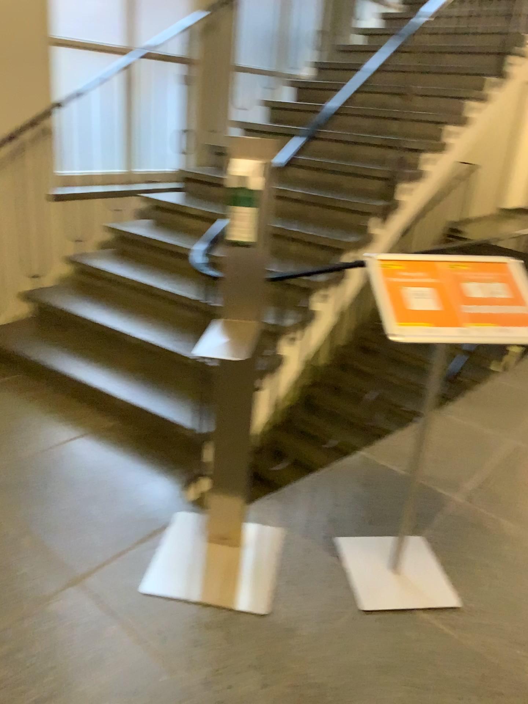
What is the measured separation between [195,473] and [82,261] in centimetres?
189

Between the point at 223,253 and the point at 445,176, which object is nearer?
the point at 223,253

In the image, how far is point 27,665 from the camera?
1543 millimetres

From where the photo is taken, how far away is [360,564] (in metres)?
1.99

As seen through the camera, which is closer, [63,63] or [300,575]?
[300,575]

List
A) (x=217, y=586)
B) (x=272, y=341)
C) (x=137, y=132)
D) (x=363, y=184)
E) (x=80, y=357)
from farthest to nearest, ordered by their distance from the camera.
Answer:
(x=137, y=132)
(x=363, y=184)
(x=80, y=357)
(x=272, y=341)
(x=217, y=586)

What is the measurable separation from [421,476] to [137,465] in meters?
1.22

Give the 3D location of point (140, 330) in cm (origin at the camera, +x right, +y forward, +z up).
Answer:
(-62, 292, 7)

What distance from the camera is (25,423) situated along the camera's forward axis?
267 centimetres

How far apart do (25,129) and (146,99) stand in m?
0.82

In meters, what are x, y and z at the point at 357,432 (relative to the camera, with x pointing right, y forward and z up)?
(0.44, 2.71, -0.41)

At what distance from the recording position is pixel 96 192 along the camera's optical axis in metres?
3.92

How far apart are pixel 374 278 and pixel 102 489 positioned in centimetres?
137

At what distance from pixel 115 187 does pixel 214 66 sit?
1446mm

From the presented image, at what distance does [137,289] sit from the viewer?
134 inches

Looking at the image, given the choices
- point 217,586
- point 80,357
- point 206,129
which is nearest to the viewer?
point 217,586

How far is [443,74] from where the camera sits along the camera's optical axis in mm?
3854

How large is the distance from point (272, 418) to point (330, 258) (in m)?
1.15

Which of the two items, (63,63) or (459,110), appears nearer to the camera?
(63,63)

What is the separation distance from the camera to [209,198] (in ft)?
13.2

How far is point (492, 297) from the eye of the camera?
1.62 m

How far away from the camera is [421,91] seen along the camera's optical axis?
13.2 ft

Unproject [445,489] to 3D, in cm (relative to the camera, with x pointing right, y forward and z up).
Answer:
(77, 246, -61)
